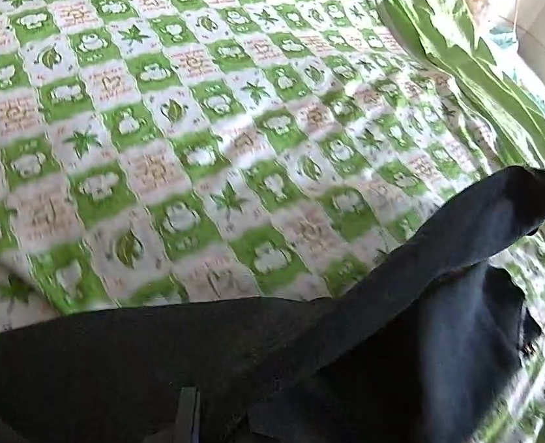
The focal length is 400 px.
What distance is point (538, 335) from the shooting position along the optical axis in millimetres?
286

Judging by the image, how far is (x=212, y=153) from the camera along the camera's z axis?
11.65 inches

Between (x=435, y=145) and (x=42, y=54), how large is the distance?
1.250 ft

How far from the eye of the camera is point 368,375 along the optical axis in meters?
0.223

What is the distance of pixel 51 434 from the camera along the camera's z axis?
0.113m

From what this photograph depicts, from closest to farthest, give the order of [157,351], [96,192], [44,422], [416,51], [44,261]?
[44,422] → [157,351] → [44,261] → [96,192] → [416,51]

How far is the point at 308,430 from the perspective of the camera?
0.198 meters

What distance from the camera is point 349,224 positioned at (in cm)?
29.8

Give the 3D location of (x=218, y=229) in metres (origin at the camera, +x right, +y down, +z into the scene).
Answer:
(-0.035, 0.005, 0.257)

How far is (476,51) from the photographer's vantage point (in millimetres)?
619

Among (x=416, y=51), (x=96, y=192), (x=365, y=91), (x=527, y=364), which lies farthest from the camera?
(x=416, y=51)

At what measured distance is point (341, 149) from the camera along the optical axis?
0.345 meters

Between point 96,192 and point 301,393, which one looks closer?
point 301,393

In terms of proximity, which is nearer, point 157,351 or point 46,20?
point 157,351

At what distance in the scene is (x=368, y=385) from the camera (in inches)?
8.67

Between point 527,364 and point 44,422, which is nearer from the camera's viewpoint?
point 44,422

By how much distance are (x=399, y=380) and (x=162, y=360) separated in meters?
0.149

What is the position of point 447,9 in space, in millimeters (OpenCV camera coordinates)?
(327, -398, 615)

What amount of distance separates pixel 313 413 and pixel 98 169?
0.672ft

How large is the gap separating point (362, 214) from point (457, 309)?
0.330 ft

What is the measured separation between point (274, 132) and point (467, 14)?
578 millimetres

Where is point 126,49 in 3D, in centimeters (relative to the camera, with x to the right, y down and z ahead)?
(-11.9, -15.5, 31.3)

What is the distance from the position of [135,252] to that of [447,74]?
1.543 ft
